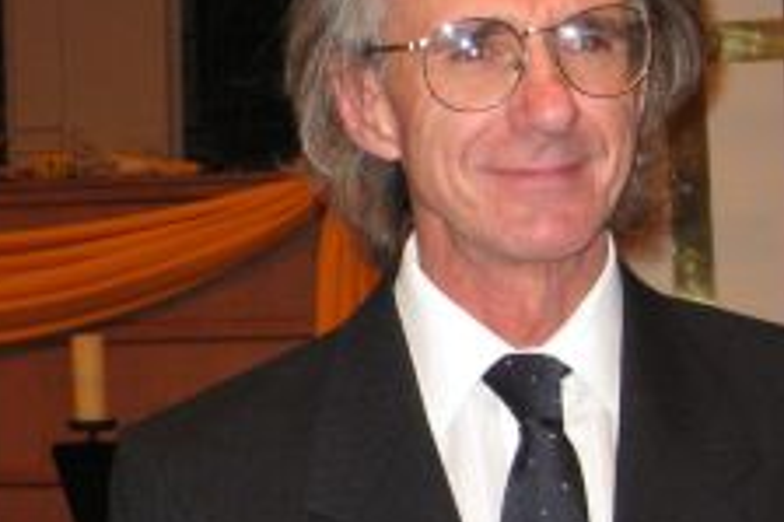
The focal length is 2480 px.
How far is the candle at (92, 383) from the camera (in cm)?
492.2
